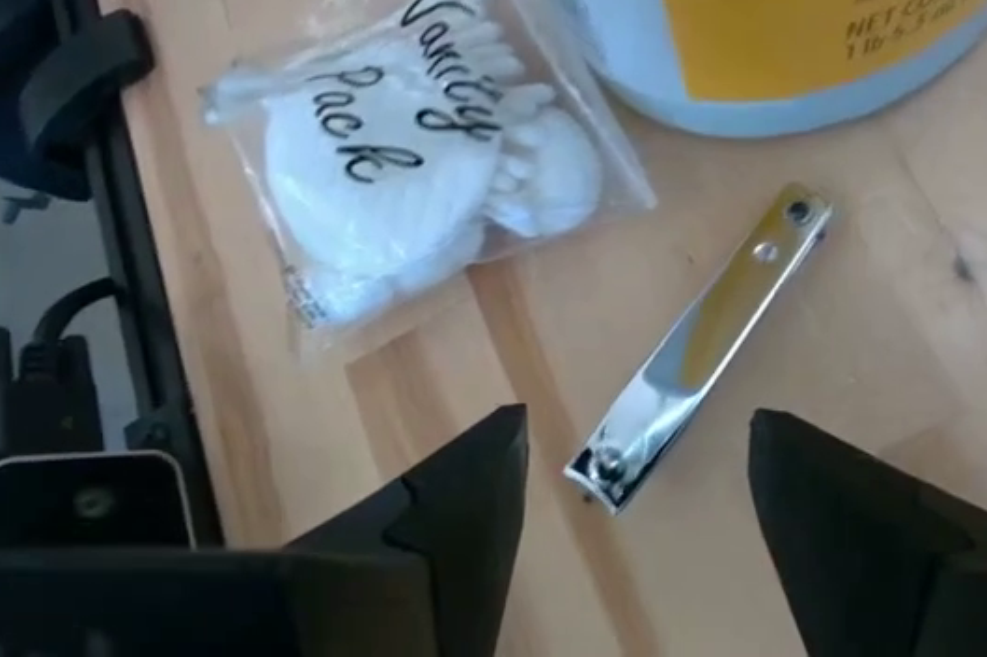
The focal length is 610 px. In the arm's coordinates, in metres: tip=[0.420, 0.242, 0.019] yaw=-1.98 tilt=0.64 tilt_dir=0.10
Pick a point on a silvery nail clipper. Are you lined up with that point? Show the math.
Silvery nail clipper: at (702, 374)
Going straight down, the gripper lands at: (661, 428)
Offset right in the image ≈ 0.008 m
Offset up in the image ≈ 0.011 m
Image right, in the arm's axes = (cos(yaw), sin(yaw)) = (cos(-1.98), sin(-1.98)) = (-0.398, -0.917)
Image up, in the arm's axes = (-sin(yaw), cos(yaw)) = (0.917, -0.398)
Move = offset right × image right + offset up × image up = 0.008 × (-0.398, -0.917) + 0.011 × (0.917, -0.398) = (0.007, -0.012) m
Goal = tip + move = (0.420, 0.242) + (0.007, -0.012) = (0.427, 0.230) m
Length of the move = √(0.007² + (-0.012)²) = 0.014 m
Lined up (within 0.02 m)? 0.014 < 0.02, so yes
